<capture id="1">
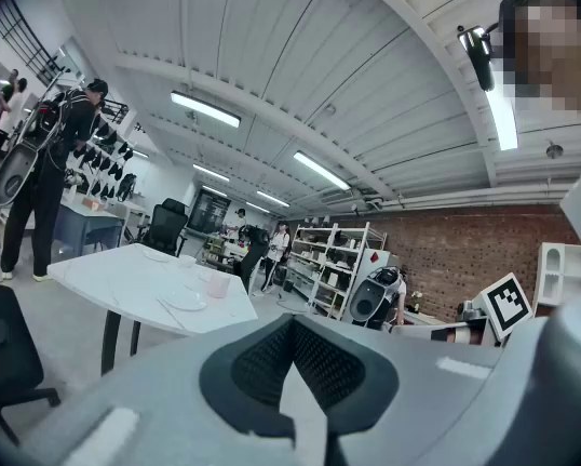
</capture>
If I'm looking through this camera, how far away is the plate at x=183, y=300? 0.48 m
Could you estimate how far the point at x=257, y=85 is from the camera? 1.75 m
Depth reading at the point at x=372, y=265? 2.59 m
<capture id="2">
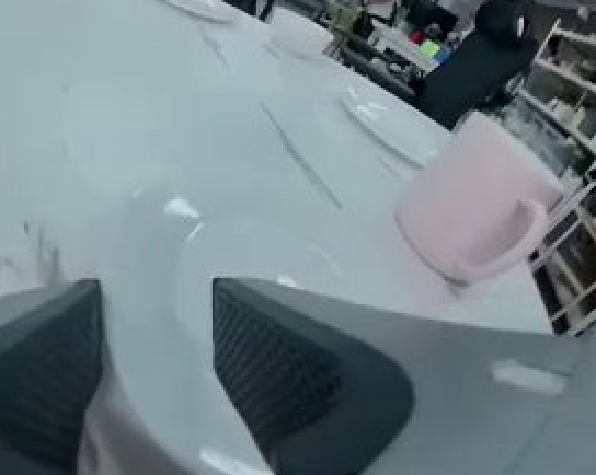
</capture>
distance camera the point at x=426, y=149 0.44 m
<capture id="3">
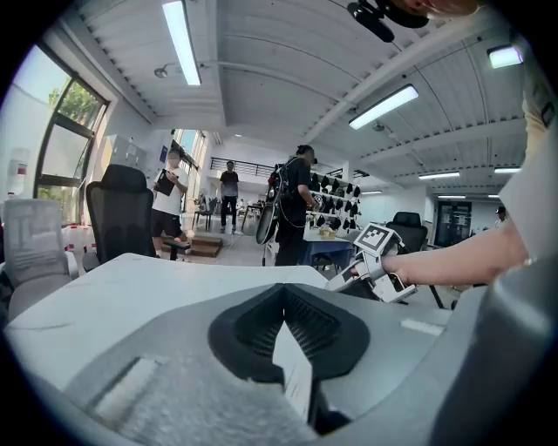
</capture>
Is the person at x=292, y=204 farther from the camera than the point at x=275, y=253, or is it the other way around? the point at x=275, y=253
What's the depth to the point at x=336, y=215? 2.85 m
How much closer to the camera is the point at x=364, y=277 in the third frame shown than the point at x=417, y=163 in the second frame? 0.17 m
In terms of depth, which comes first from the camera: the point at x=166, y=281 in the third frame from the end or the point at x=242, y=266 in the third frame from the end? the point at x=166, y=281 in the third frame from the end
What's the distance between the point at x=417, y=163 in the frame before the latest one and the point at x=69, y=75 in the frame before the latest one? 0.36 m
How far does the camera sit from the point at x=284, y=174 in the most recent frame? 1.32 m
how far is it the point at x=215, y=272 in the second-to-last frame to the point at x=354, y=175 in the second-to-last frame 0.17 m
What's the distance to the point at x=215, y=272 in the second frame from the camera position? 0.15 m
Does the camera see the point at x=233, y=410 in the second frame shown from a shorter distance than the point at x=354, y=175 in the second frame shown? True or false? true
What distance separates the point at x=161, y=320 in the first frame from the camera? 0.33 m
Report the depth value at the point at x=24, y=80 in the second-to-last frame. 0.13 m
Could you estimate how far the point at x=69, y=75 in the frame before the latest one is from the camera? 0.16 m
